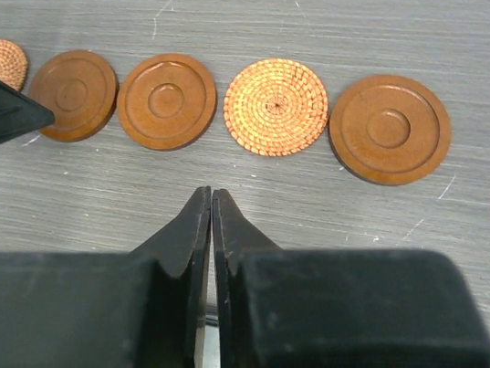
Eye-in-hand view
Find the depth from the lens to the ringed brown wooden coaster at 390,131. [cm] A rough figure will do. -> 34cm
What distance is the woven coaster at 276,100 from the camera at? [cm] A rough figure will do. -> 37cm
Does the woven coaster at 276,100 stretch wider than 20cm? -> No
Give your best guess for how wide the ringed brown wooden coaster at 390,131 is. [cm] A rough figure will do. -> 11cm
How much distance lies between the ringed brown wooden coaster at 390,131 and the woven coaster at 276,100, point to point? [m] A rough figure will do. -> 0.11m
